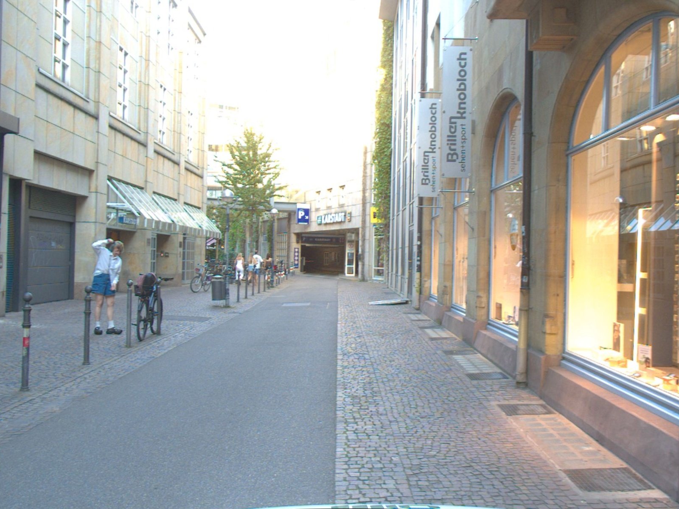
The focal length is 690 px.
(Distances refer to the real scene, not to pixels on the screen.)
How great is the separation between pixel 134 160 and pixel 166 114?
5.80 metres

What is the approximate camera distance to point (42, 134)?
57.8ft

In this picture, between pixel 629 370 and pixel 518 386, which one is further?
pixel 518 386

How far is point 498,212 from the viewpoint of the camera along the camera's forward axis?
11.2 metres

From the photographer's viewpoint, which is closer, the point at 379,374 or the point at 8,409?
the point at 8,409

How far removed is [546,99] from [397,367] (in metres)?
3.86

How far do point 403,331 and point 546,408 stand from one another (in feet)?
23.0

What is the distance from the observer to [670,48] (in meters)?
5.16

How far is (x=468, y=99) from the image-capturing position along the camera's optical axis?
38.4 ft

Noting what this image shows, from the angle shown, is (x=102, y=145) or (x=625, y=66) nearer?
(x=625, y=66)

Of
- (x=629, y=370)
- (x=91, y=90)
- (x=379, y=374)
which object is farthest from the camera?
(x=91, y=90)

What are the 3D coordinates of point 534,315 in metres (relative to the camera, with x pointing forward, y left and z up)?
(7.89, -2.26, -0.67)

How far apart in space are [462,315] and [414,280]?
22.8ft

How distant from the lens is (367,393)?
25.1 ft

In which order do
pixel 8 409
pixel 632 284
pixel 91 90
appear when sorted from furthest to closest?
pixel 91 90, pixel 632 284, pixel 8 409

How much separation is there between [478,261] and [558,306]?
423 cm

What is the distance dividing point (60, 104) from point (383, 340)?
1180 centimetres

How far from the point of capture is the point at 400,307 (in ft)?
66.4

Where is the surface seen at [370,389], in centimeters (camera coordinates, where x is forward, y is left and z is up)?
(794, -36, -149)

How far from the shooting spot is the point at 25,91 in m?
16.5

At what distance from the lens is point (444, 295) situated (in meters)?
15.6

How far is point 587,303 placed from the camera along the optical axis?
7.34 m

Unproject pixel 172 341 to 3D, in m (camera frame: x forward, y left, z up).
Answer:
(12.76, 3.09, -1.54)
